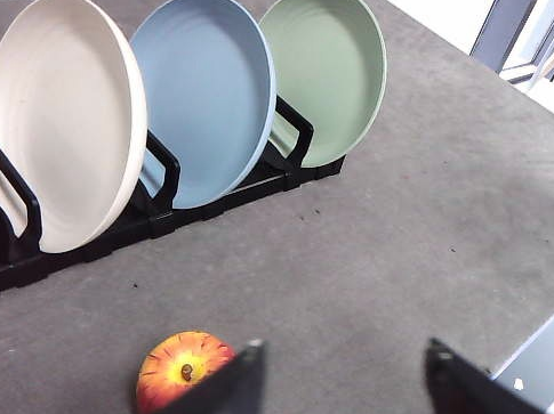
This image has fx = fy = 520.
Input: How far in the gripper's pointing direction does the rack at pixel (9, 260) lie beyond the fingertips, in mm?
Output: 262 mm
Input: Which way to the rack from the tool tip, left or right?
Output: Left
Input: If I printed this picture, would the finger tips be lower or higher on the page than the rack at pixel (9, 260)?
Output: Lower
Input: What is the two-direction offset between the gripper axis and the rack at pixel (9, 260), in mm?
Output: Left by 261 mm, down by 76 mm
